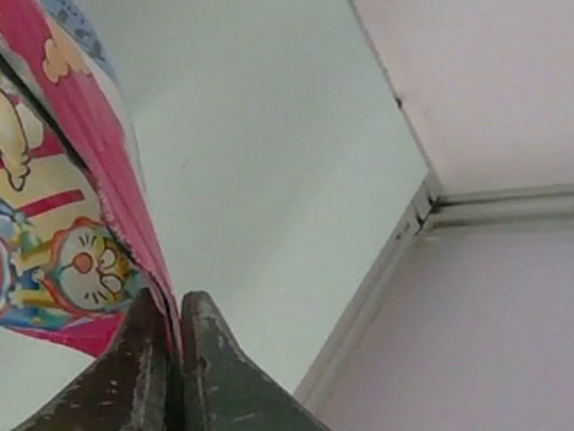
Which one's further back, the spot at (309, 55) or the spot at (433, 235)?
spot at (433, 235)
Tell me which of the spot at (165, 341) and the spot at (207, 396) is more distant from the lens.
spot at (165, 341)
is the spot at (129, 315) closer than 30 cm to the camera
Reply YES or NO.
YES
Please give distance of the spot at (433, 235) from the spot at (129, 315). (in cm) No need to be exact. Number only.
68
